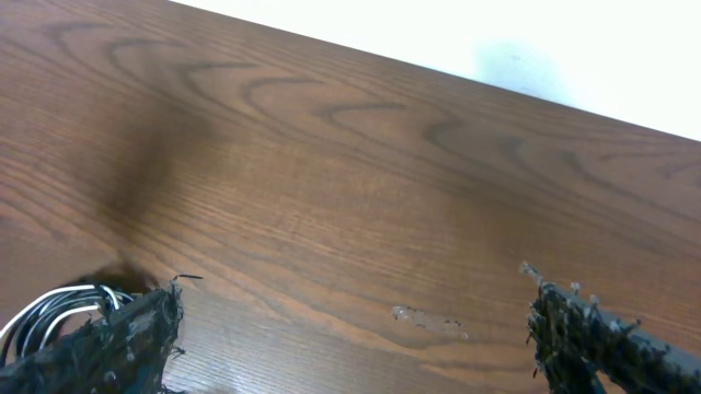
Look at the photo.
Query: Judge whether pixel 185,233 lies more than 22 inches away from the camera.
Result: No.
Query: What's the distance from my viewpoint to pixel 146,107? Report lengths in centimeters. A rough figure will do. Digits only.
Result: 45
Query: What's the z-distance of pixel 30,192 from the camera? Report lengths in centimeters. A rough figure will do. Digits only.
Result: 42
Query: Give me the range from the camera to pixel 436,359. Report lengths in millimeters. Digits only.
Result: 360
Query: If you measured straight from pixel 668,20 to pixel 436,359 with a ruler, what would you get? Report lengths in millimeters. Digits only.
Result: 383
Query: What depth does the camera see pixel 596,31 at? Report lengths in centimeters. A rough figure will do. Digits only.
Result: 35
